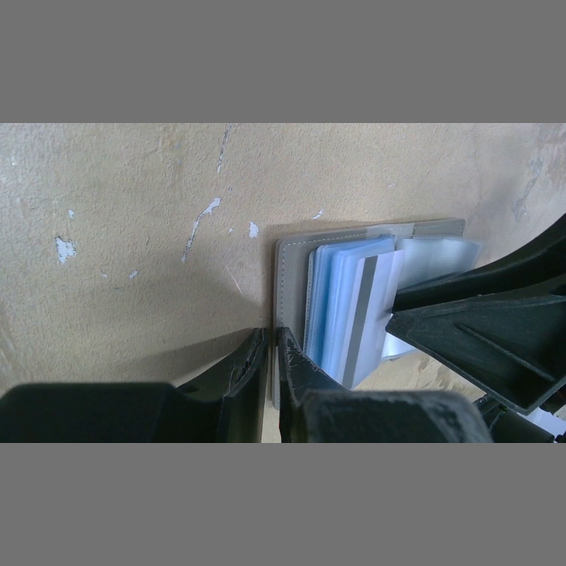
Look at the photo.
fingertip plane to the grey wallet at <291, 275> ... 2.0 cm
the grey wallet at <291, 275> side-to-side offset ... right: 1.0 cm
